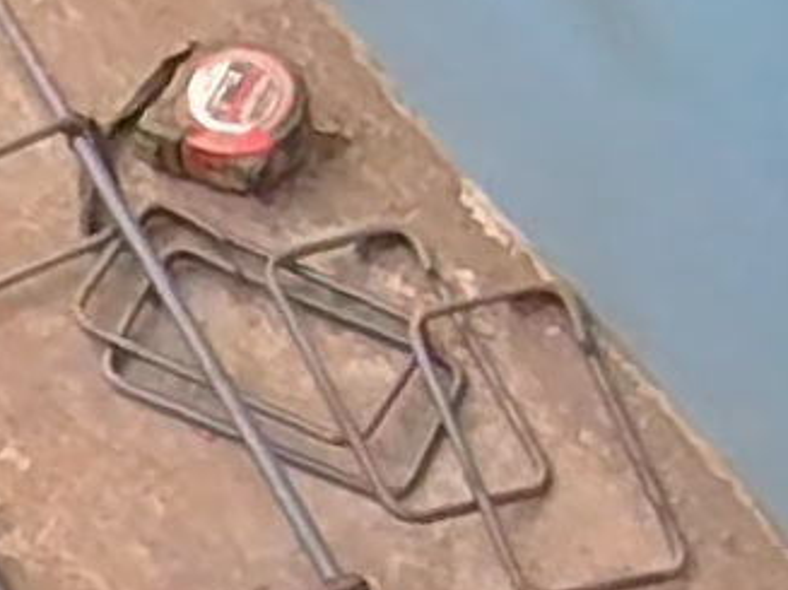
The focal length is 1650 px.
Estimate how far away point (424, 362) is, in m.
0.709
